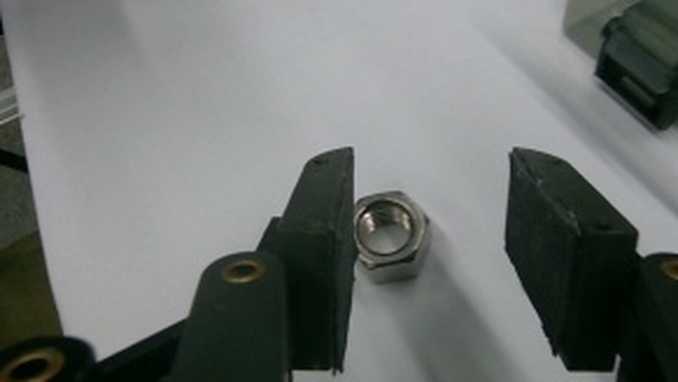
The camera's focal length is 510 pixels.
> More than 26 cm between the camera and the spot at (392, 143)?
no
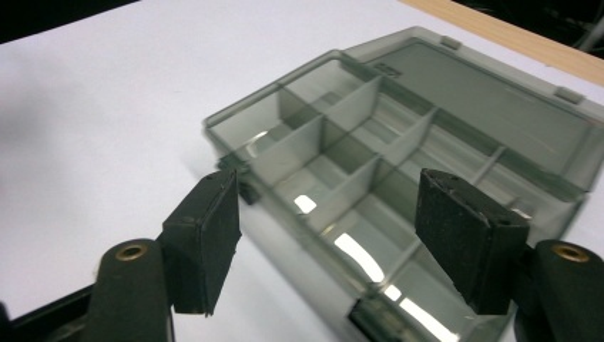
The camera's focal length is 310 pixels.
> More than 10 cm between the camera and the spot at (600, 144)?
yes
